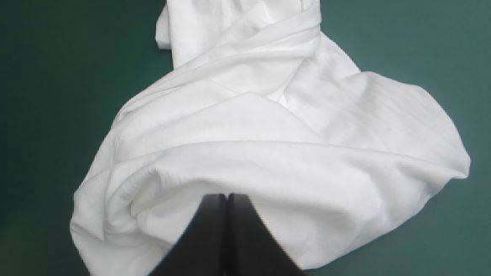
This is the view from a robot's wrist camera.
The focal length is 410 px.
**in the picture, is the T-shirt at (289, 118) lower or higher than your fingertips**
higher

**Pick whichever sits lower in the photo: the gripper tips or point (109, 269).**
point (109, 269)

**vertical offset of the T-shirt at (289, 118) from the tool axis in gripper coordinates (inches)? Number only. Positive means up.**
-1.4

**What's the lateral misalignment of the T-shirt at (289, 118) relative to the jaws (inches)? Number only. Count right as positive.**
1.9

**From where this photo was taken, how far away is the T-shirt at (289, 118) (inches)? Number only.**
12.0

